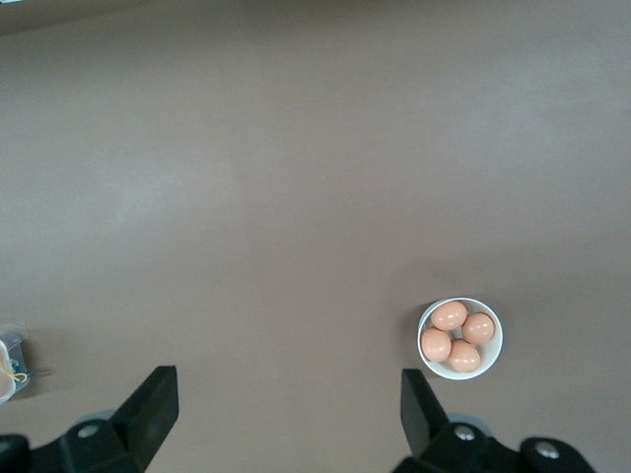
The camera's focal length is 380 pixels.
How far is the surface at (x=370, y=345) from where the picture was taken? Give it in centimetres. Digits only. 58
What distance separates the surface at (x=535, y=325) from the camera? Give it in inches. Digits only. 23
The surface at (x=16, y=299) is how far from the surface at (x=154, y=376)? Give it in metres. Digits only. 0.61
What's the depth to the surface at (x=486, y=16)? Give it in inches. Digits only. 21
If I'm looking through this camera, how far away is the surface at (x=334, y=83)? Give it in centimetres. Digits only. 55
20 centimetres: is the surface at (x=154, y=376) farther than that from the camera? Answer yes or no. no
